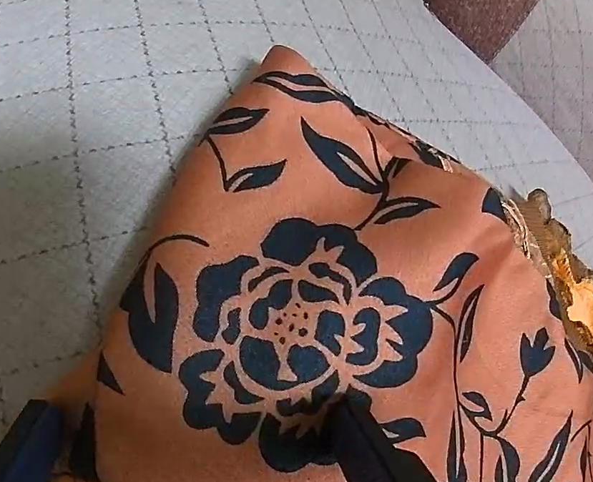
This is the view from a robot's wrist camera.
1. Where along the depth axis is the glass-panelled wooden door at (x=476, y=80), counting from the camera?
Not in frame
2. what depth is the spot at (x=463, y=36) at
0.361m
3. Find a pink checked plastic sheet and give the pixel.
Can't see any pink checked plastic sheet
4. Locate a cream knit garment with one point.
No cream knit garment in view
